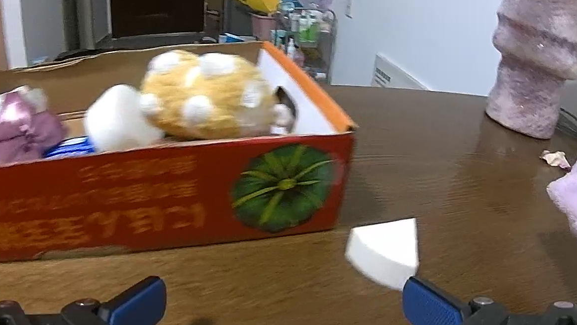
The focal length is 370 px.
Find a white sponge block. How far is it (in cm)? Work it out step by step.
Location: (382, 252)
Endpoints: (380, 223), (383, 285)
Apparent size = √((383 − 380)² + (285 − 223)²) = 62 px
Real size ≈ 3.5 cm
Depth = focal length × real size ÷ apparent size = 370 × 3.5 ÷ 62 = 20.9 cm
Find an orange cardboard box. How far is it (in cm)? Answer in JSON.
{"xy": [189, 193], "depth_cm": 18.7}
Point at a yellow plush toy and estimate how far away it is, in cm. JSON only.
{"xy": [211, 94], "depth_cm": 20.3}
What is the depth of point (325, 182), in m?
0.208
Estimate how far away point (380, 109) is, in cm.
41.4
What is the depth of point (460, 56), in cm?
85.8
